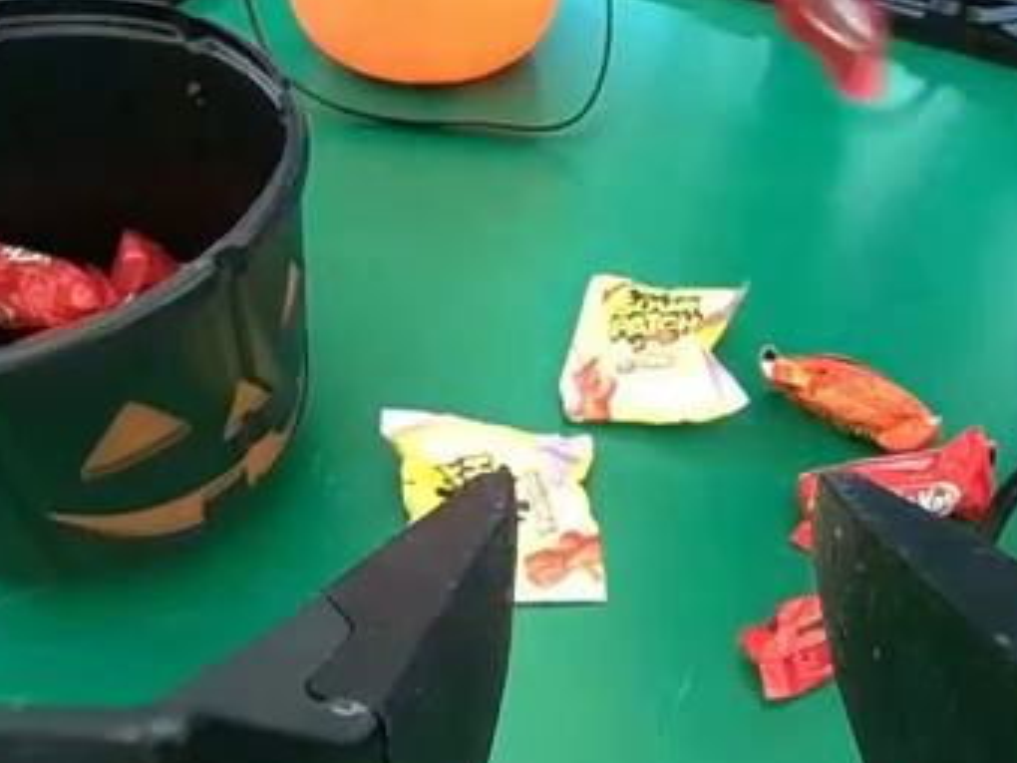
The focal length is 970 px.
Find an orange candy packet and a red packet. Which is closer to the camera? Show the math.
Orange candy packet: pixel (839, 387), depth ≈ 37.8 cm
Red packet: pixel (785, 644), depth ≈ 31.5 cm
Compare the depths: 31.5 < 37.8
Closer: red packet
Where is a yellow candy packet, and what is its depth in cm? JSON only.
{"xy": [644, 375], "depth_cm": 38.6}
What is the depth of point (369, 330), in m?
0.414
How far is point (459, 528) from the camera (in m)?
0.089
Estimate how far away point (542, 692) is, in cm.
31.1
